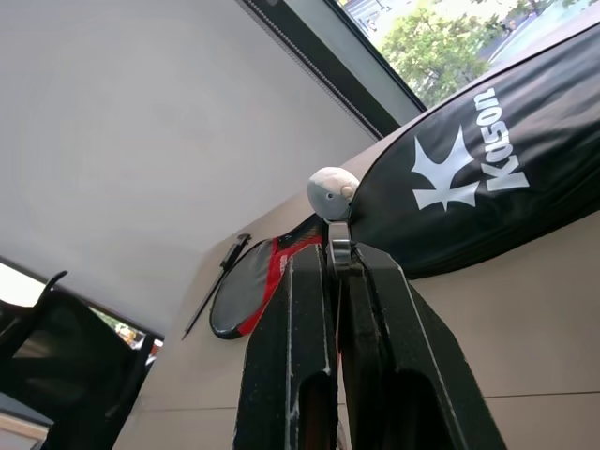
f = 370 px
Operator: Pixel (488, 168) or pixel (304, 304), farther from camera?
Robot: Pixel (488, 168) is farther.
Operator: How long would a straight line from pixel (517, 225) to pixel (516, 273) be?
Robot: About 3.5 cm, straight-line.
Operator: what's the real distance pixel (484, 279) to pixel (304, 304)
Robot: Best guess: 26.1 cm.
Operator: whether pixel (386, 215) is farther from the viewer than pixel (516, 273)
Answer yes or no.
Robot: yes
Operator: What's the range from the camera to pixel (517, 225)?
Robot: I'd say 26.7 cm.
